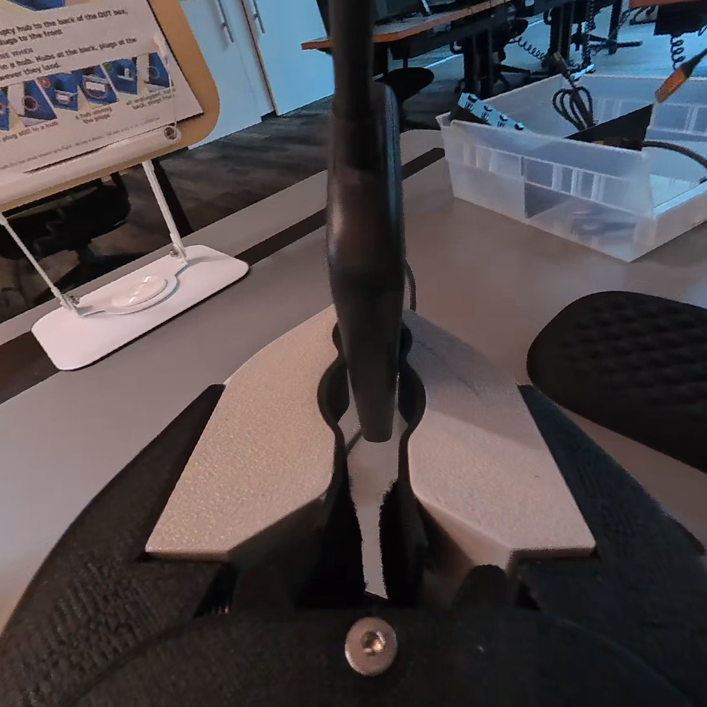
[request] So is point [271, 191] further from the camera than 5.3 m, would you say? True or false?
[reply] False
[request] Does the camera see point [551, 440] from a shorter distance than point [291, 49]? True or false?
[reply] True
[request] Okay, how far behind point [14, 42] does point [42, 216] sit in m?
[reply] 1.093 m
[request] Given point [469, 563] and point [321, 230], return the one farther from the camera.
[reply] Point [321, 230]
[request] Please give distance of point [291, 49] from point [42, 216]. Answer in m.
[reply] 4.369 m
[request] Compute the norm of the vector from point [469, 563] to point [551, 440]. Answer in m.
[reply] 0.028 m
